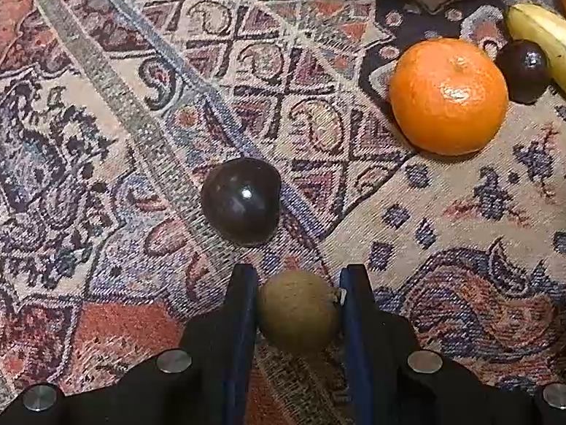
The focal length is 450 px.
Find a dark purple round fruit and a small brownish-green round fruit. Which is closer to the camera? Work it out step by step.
Dark purple round fruit: pixel (240, 201), depth ≈ 14.3 cm
Small brownish-green round fruit: pixel (298, 310), depth ≈ 10.4 cm
Compare the depths: 10.4 < 14.3
Answer: small brownish-green round fruit
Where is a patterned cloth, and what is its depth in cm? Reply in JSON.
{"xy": [71, 106], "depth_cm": 18.4}
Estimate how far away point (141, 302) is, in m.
0.143
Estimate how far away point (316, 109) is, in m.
0.183
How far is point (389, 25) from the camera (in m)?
0.207
